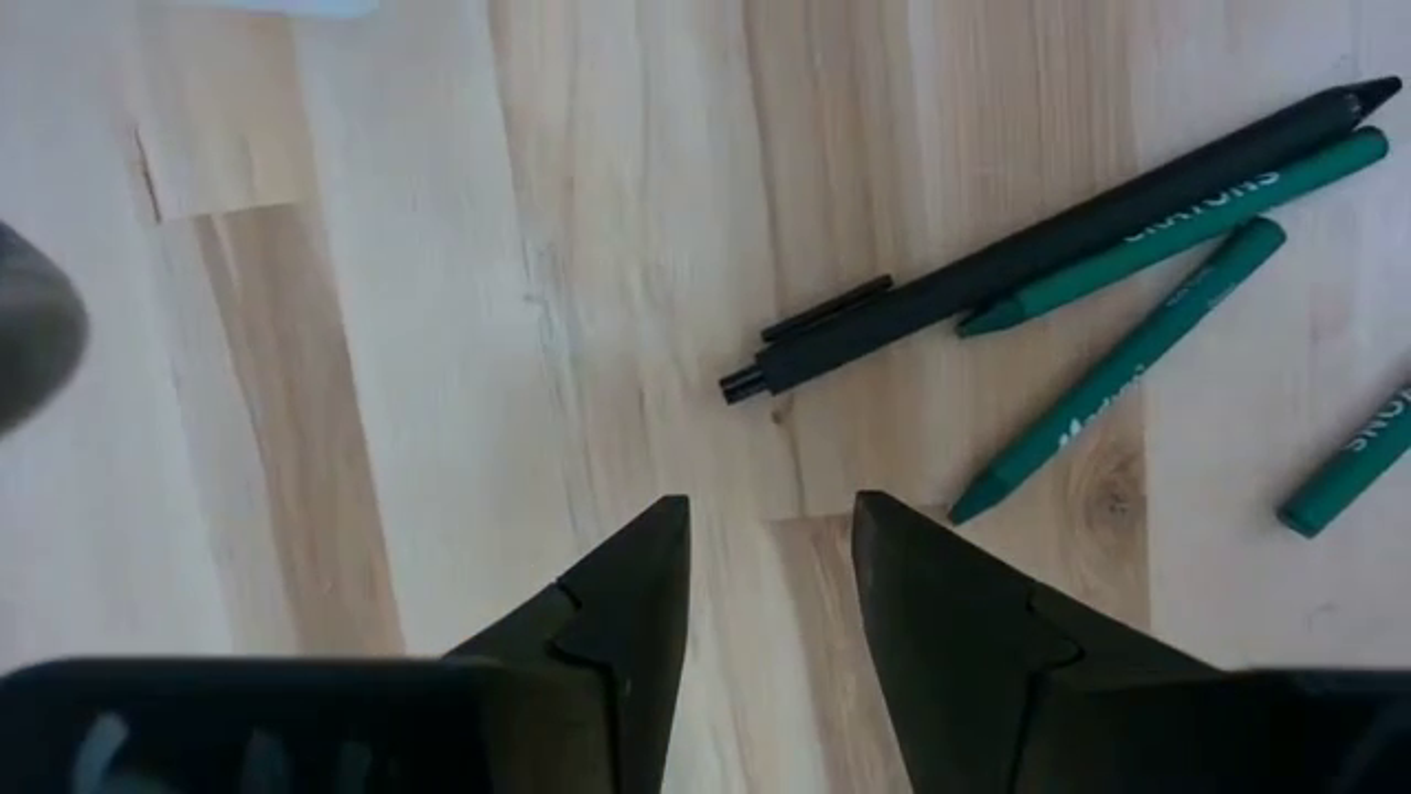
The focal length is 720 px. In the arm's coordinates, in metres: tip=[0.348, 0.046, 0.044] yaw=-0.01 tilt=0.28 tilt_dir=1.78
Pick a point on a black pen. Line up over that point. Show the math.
Black pen: pixel (1037, 239)
Spot straight below the gripper: (770, 473)
Gap right in the picture ≈ 0.054 m
Gap up in the picture ≈ 0.050 m
Picture right, in the arm's axes = (cos(yaw), sin(yaw)) = (cos(-0.01), sin(-0.01)) = (1.000, -0.010)
Picture up, in the arm's axes = (-sin(yaw), cos(yaw)) = (0.010, 1.000)
Move = gap right * picture right + gap up * picture up = 0.054 * (1.000, -0.010) + 0.050 * (0.010, 1.000) = (0.054, 0.049) m
Goal = tip + move = (0.348, 0.046) + (0.054, 0.049) = (0.402, 0.095) m
Length of the move = sqrt(0.054^2 + 0.049^2) = 0.073 m
Lined up before moving (within 0.02 m)? 0.073 >= 0.02, so no
